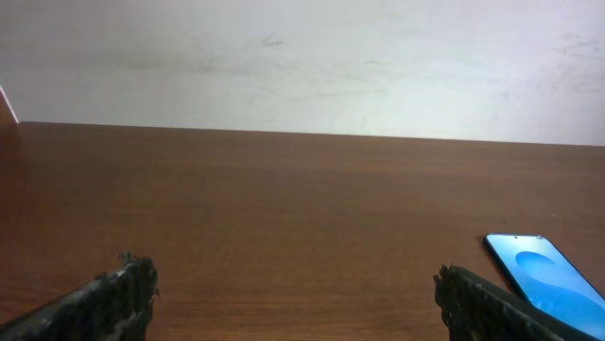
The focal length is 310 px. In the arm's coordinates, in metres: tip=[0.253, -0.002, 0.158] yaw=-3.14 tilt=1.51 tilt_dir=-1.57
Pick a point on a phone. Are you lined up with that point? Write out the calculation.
Phone: at (546, 280)
Going straight down, the gripper lands: below the picture
Gap right in the picture ≈ 0.252 m
Gap up in the picture ≈ 0.149 m
Picture right, in the arm's axes = (cos(yaw), sin(yaw)) = (cos(-3.14), sin(-3.14)) = (-1.000, -0.002)
Picture up, in the arm's axes = (-sin(yaw), cos(yaw)) = (0.002, -1.000)
Move = gap right × picture right + gap up × picture up = 0.252 × (-1.000, -0.002) + 0.149 × (0.002, -1.000) = (-0.252, -0.150) m
New position = tip + move = (0.253, -0.002) + (-0.252, -0.150) = (0.001, -0.152) m
Distance to move = √((-0.252)² + (-0.150)²) = 0.293 m
Lined up (within 0.02 m)? 0.293 ≥ 0.02, so no
